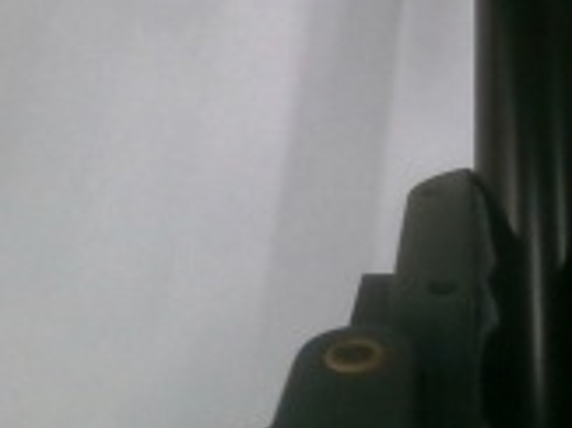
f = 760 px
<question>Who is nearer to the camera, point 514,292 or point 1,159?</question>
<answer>point 514,292</answer>
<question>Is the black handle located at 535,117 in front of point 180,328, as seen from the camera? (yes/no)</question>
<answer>yes</answer>
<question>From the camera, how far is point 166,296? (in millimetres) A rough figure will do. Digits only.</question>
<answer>156</answer>
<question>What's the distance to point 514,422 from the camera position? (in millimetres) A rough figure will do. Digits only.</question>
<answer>85</answer>
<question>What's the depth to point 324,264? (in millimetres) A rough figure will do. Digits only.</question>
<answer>153</answer>
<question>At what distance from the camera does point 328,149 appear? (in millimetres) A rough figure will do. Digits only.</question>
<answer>160</answer>
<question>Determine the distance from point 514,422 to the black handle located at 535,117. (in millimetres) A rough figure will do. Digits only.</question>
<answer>36</answer>
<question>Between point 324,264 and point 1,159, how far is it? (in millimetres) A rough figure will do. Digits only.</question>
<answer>68</answer>
